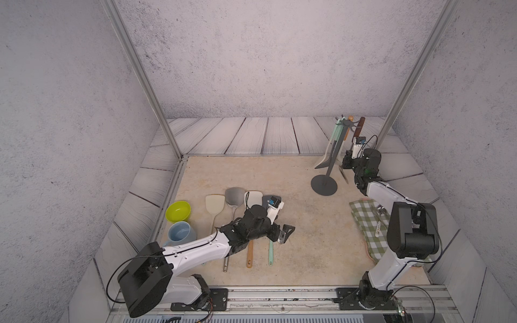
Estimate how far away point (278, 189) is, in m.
1.073
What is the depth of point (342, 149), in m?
0.935
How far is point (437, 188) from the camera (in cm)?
80.5
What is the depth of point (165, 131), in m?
1.101
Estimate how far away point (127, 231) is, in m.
0.801
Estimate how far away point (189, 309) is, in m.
0.725
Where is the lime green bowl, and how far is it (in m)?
(178, 211), 0.978 m
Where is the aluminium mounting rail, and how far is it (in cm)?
(246, 305), 73.8 cm
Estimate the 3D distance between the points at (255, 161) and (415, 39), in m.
0.901
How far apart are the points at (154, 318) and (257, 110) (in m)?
0.960
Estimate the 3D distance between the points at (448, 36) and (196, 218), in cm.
125.4
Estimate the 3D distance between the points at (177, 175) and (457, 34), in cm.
136.3
